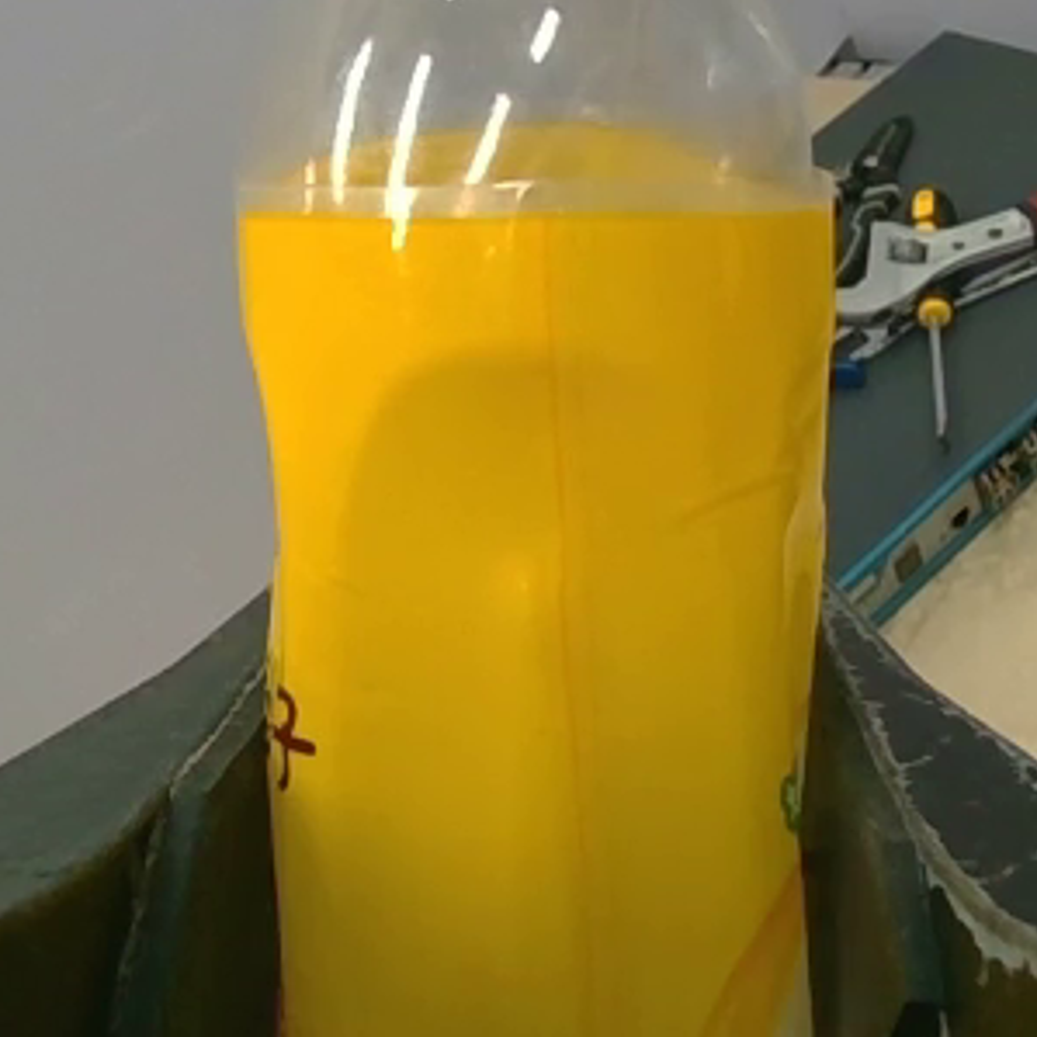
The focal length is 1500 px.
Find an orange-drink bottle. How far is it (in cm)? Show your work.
Location: (535, 539)
Edges: (247, 329), (830, 329)
Apparent size = 830 - 247 = 583 px
Physical size ≈ 3.9 cm
Depth = focal length × physical size / apparent size = 1500 × 3.9 / 583 = 10.0 cm
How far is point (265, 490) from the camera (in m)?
0.83
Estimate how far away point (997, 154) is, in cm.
88.5
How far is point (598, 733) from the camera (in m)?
0.10
